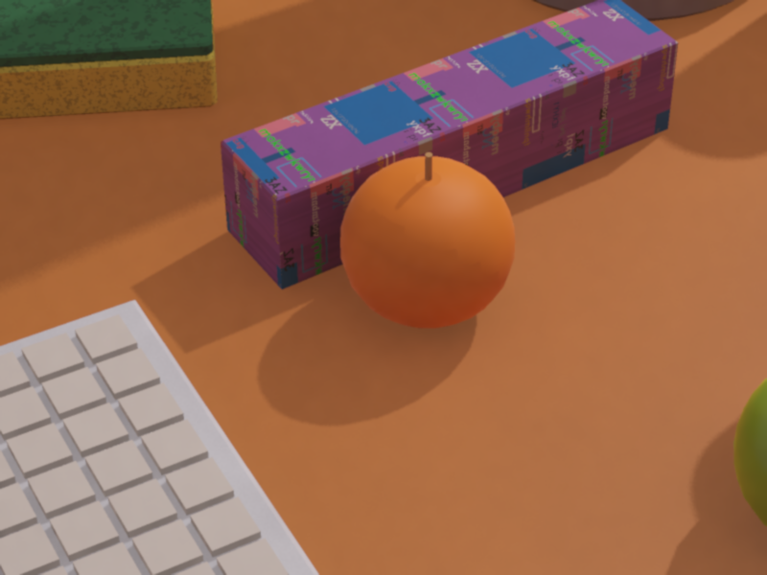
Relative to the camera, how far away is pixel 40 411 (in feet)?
1.962

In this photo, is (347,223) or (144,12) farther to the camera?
(144,12)

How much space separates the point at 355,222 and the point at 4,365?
126 mm

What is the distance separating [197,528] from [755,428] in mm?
169

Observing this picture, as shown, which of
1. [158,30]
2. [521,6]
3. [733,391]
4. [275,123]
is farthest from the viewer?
[521,6]

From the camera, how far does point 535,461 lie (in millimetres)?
604

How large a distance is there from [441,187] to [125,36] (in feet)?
0.581

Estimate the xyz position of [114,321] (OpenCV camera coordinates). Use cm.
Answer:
(-9.1, 1.2, 63.0)

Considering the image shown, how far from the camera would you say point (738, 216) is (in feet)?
2.290

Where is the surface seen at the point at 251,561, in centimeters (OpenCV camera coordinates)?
(-3.9, 8.1, 55.1)

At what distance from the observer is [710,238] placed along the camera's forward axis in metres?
0.688

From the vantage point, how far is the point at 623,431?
2.014 feet

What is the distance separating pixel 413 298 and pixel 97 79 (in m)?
0.189

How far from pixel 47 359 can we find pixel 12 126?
0.519 ft

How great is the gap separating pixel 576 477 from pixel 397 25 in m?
0.269

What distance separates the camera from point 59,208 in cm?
70.3

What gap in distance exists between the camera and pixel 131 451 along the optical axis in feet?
1.918

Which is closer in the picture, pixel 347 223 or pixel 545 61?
pixel 347 223

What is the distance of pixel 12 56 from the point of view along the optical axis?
725mm

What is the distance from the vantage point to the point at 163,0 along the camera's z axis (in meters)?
0.754

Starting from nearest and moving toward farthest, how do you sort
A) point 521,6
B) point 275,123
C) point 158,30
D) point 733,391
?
point 733,391 < point 275,123 < point 158,30 < point 521,6

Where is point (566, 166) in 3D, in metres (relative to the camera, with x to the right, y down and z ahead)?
(0.070, -0.047, 0.716)

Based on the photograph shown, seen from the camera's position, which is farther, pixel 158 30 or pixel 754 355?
pixel 158 30
